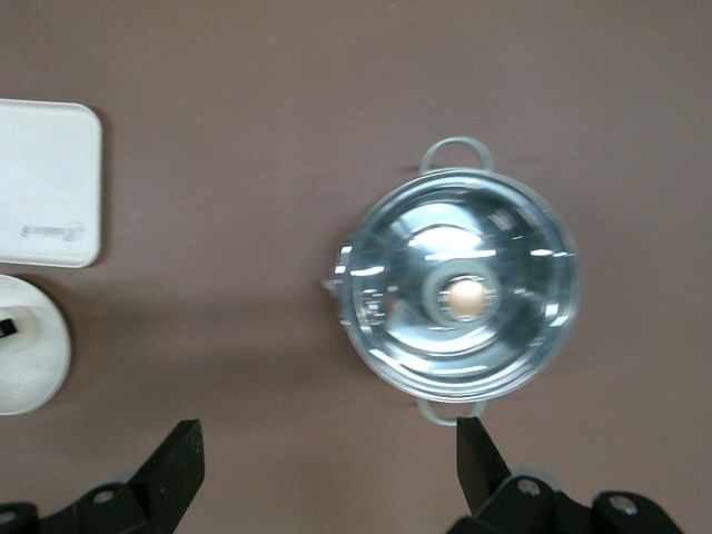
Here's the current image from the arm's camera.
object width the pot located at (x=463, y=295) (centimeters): 25.3
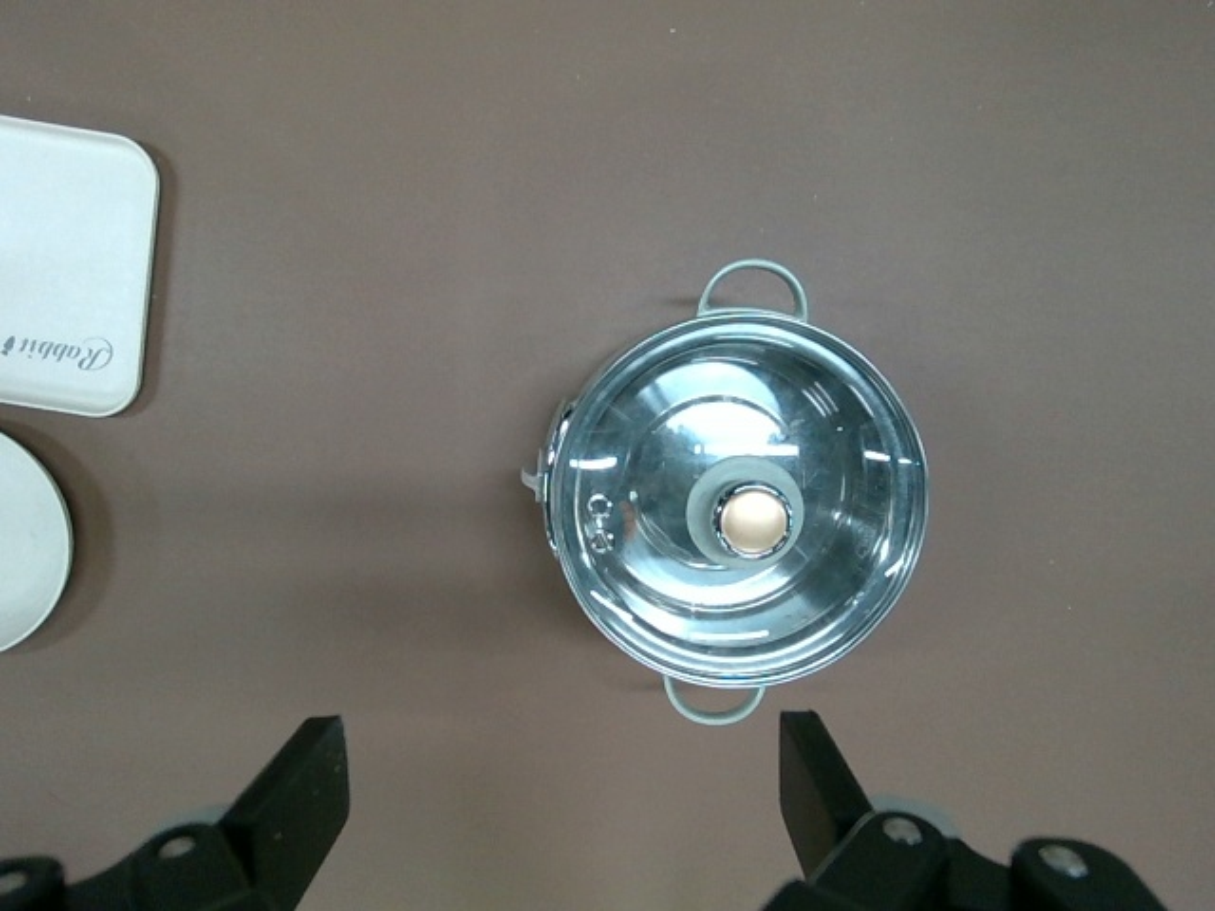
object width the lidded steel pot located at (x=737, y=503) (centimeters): 25.0
